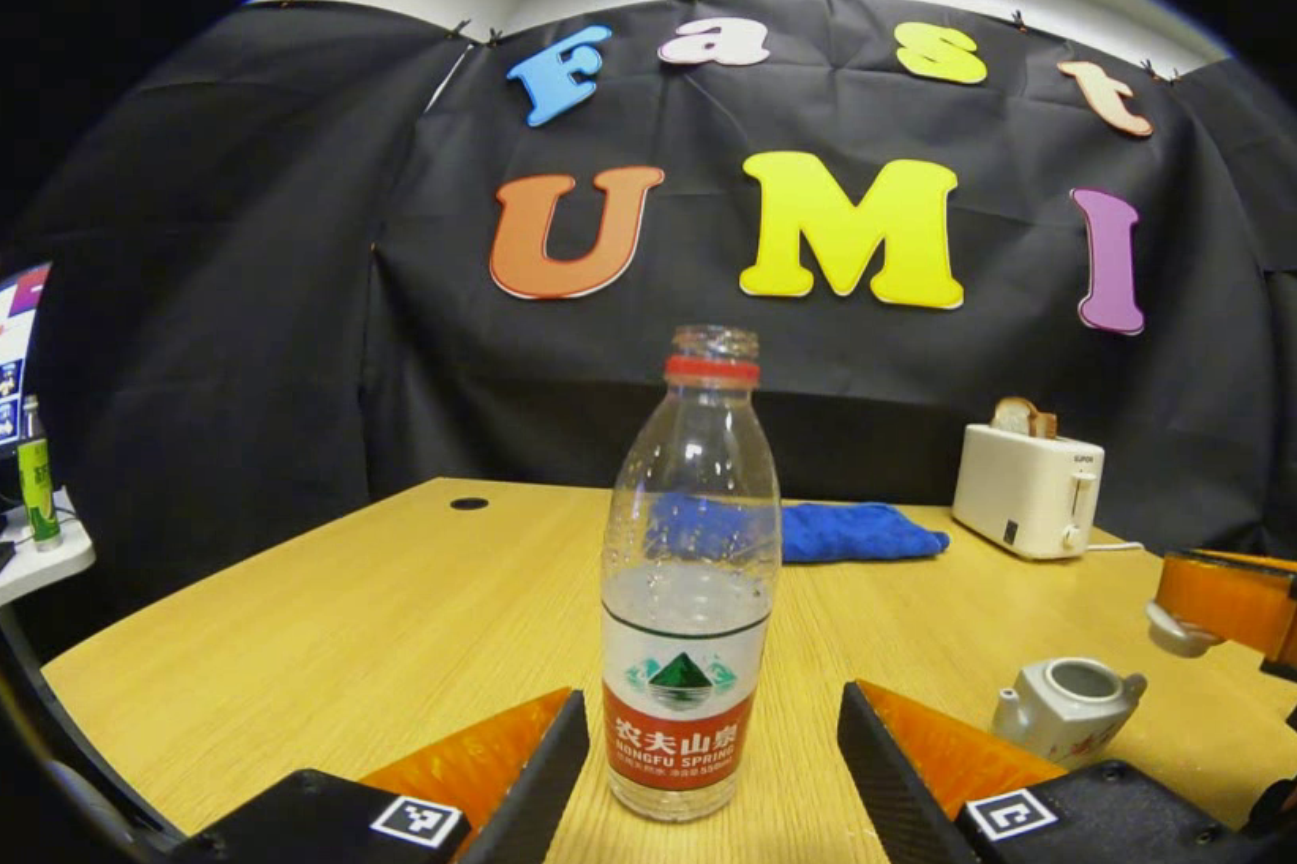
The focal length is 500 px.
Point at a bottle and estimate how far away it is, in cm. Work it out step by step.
Location: (691, 540)
Edge pixels: (602, 573), (778, 573)
Size in pixels = 778 - 602 = 176 px
True size ≈ 5.2 cm
Distance from the camera = focal length · true size / size in pixels = 500 · 5.2 / 176 = 14.8 cm
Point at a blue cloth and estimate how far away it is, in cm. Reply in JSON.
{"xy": [838, 533], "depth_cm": 49.6}
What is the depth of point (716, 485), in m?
0.138
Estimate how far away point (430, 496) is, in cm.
61.7
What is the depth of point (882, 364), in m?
0.680
